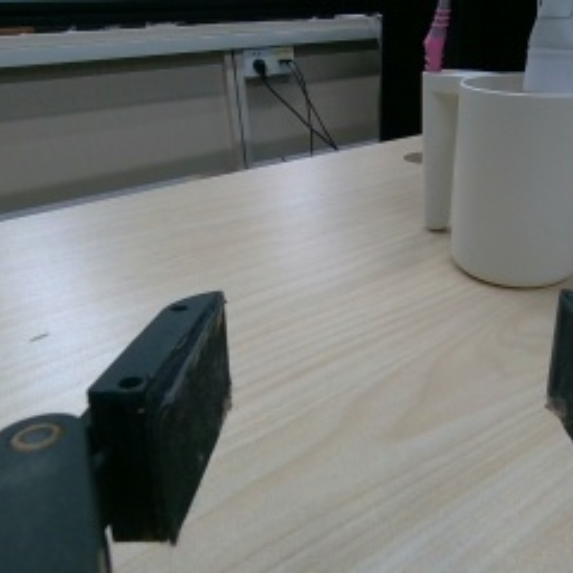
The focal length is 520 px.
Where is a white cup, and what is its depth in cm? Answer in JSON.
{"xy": [533, 137], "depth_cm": 23.1}
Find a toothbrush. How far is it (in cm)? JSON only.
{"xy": [435, 41], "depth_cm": 29.3}
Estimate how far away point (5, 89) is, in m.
1.346
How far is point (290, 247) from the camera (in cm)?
33.0
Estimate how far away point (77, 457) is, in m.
0.061
